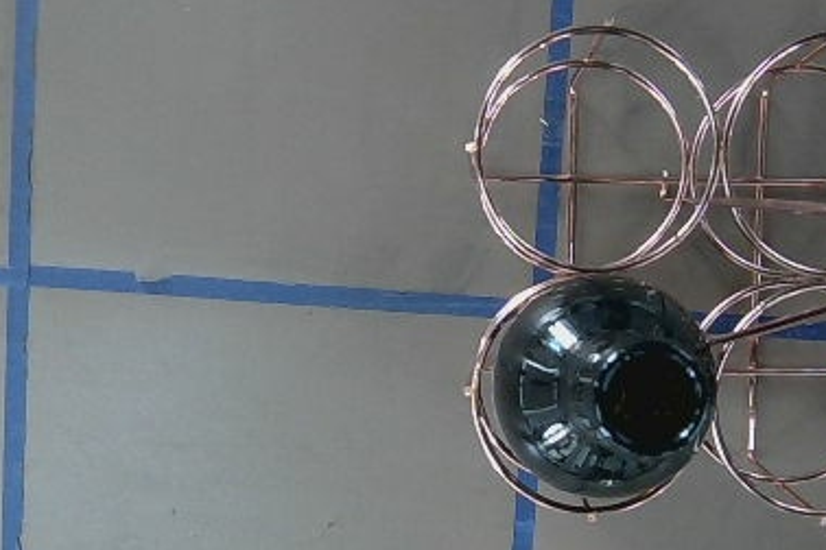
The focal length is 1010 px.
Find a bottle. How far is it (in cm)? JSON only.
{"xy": [604, 367], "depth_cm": 22.5}
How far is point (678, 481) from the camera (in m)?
0.483
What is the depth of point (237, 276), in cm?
47.0
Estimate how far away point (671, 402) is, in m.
0.222
